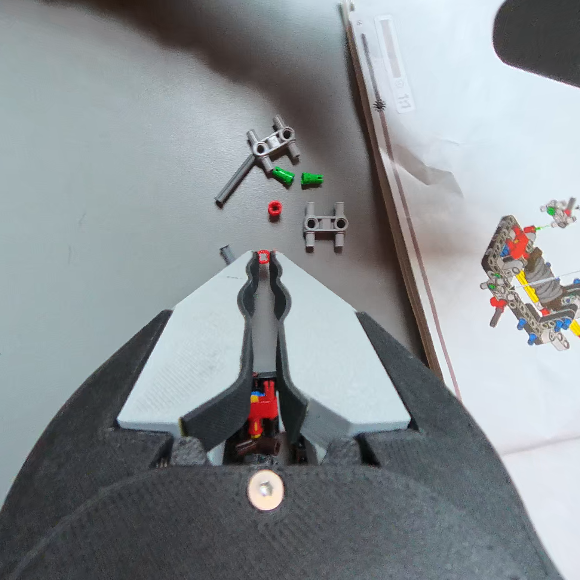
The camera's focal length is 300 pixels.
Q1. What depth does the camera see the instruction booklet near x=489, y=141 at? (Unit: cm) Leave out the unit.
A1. 17.4

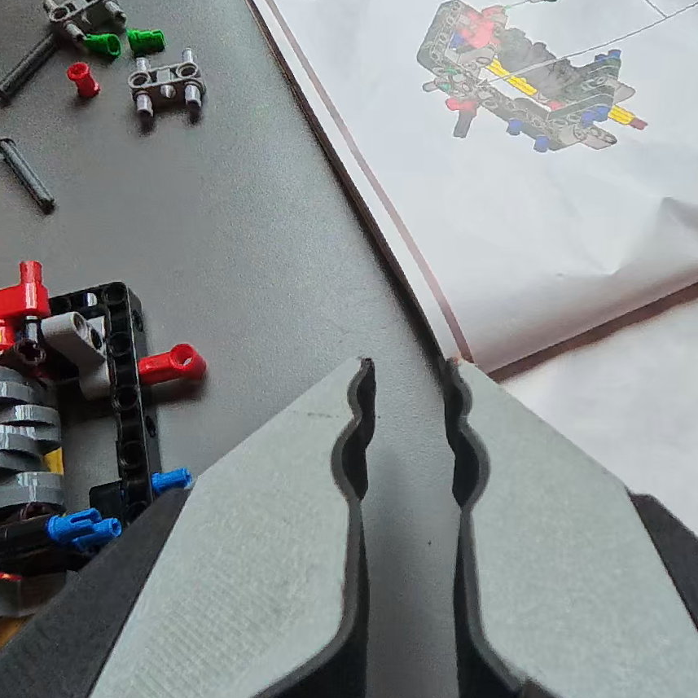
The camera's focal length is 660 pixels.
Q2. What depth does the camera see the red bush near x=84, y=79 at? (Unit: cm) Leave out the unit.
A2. 23.9

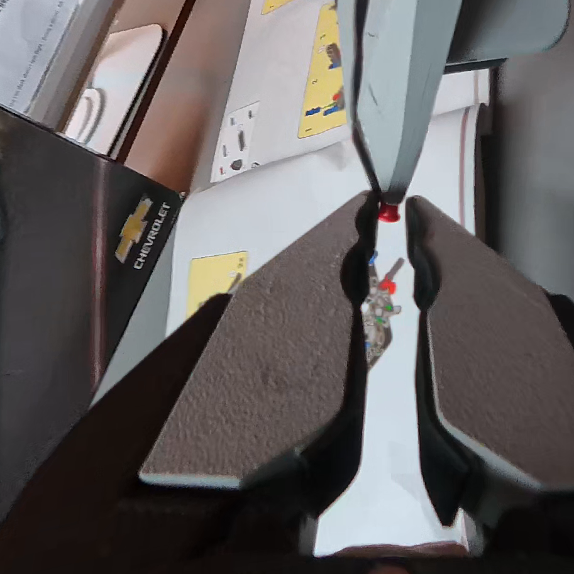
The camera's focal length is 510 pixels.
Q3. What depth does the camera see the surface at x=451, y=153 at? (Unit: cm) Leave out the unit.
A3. 20.0

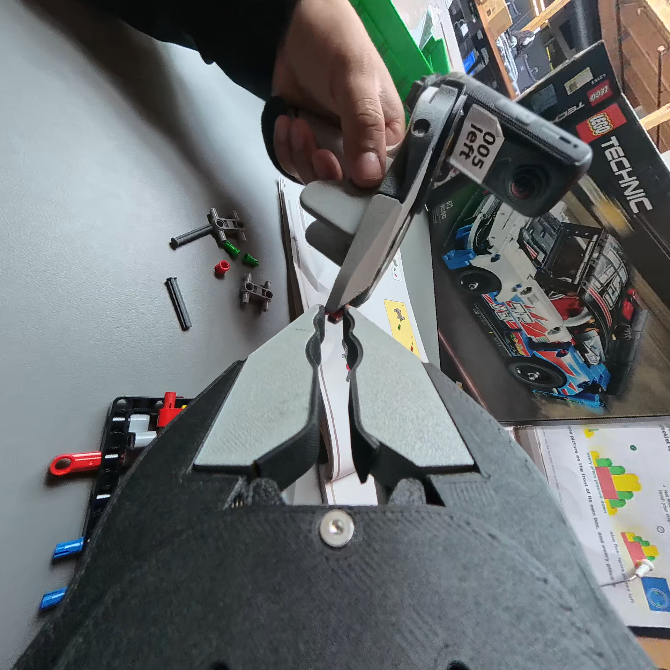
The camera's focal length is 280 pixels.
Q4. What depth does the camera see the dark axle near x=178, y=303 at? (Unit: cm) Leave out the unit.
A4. 16.7

